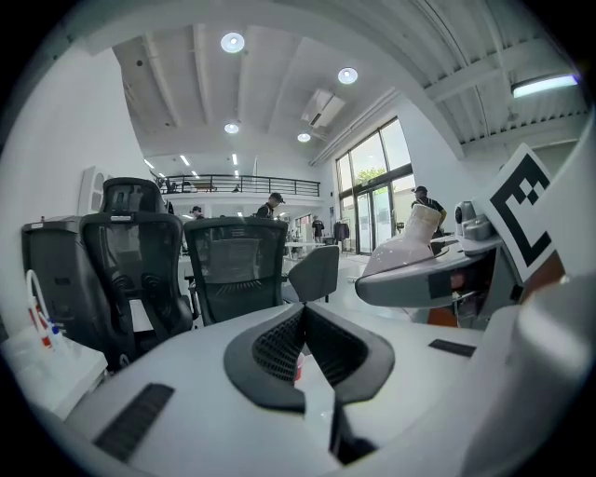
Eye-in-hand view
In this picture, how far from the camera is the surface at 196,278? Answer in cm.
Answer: I'd say 59.1 centimeters.
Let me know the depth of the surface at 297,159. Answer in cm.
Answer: 597.2 centimeters from the camera.
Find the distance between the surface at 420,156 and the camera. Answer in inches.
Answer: About 95.0 inches.
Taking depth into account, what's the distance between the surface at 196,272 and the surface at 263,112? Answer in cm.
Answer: About 575.6 centimeters.
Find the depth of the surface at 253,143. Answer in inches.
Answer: About 194.5 inches from the camera.
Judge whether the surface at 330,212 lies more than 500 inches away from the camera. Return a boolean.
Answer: False
